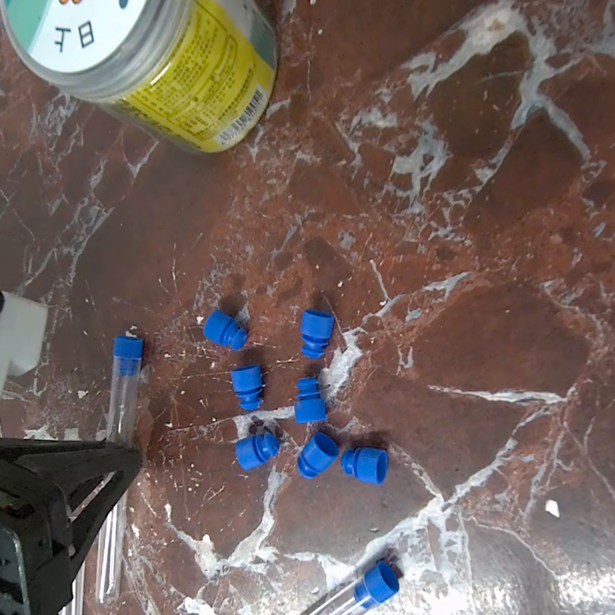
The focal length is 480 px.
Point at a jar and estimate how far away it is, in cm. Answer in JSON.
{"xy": [140, 27], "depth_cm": 17.0}
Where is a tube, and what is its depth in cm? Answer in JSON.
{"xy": [371, 591], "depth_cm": 23.3}
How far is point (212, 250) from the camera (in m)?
0.263
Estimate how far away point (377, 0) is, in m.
0.222
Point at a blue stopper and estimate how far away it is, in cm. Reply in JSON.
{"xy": [319, 452], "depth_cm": 23.5}
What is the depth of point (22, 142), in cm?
30.4
